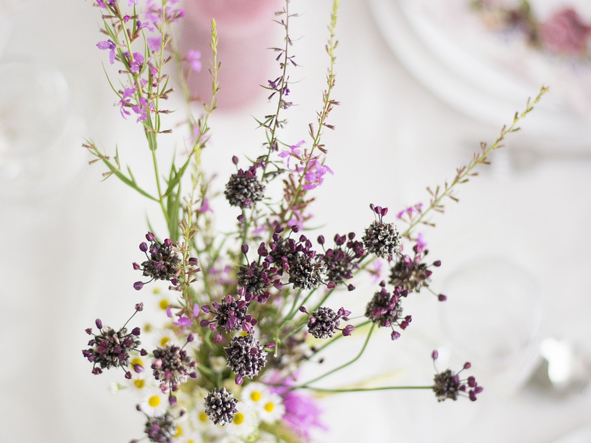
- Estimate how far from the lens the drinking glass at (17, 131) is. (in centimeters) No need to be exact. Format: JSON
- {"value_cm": 55}
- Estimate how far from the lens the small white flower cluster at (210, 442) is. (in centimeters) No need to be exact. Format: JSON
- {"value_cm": 43}
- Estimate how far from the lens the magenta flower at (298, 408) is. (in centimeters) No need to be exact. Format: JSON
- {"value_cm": 45}
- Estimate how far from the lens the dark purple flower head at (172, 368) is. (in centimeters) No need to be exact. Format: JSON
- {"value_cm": 36}
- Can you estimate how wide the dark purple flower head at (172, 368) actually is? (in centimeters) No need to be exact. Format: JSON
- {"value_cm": 2}
